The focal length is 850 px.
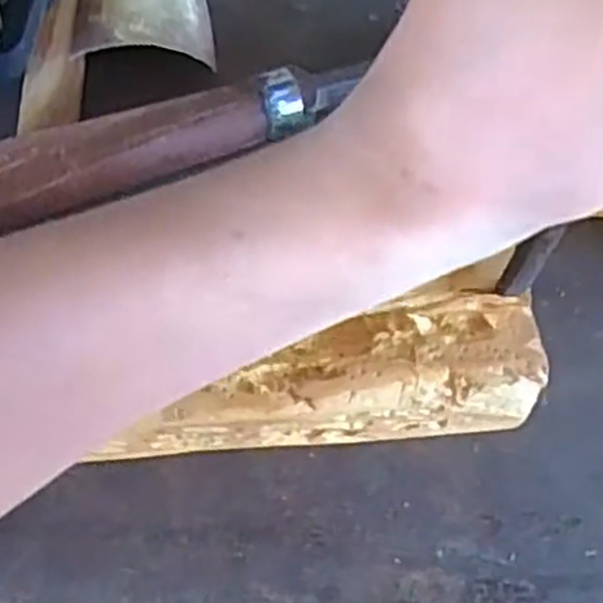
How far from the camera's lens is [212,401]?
259 millimetres

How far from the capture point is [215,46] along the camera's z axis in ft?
1.223

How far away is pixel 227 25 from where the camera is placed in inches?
15.00

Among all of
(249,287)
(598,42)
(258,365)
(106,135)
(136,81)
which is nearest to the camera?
(598,42)

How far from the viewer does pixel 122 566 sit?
276 millimetres

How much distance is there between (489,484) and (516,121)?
176 millimetres

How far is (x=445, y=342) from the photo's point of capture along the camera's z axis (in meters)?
0.274

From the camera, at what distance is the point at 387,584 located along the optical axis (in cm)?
27.9

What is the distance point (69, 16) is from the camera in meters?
0.361

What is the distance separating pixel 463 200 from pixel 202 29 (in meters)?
0.238

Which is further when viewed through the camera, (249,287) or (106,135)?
(106,135)

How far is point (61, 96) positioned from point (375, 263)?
223 mm

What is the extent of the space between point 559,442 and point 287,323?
160mm

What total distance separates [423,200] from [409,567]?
15.8 cm

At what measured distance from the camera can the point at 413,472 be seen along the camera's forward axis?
0.968 feet

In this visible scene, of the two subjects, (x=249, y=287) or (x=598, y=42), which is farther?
(x=249, y=287)

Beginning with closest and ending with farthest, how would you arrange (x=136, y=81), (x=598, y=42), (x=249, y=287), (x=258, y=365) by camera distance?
(x=598, y=42)
(x=249, y=287)
(x=258, y=365)
(x=136, y=81)

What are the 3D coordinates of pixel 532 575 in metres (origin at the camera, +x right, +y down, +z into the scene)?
(0.076, 0.090, 0.284)

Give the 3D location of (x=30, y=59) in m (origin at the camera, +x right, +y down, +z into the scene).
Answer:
(-0.111, -0.100, 0.346)

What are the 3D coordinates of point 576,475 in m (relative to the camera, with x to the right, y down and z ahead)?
(0.095, 0.060, 0.300)

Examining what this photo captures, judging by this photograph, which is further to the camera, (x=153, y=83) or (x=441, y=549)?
(x=153, y=83)

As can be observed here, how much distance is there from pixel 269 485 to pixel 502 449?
0.083 m

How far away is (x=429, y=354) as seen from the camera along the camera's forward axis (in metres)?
0.271
